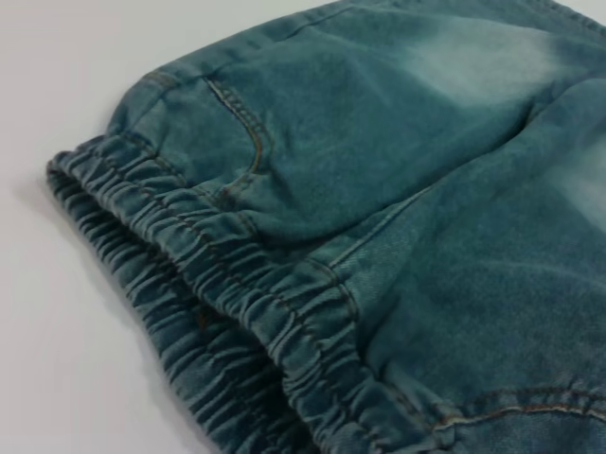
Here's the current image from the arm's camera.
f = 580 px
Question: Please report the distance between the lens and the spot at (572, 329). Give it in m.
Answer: 0.274m

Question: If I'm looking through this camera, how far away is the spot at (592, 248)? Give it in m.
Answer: 0.321m

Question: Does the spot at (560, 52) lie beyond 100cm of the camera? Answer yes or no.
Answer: no

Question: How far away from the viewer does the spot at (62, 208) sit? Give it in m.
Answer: 0.279m

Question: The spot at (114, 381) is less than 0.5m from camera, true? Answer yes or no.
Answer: yes

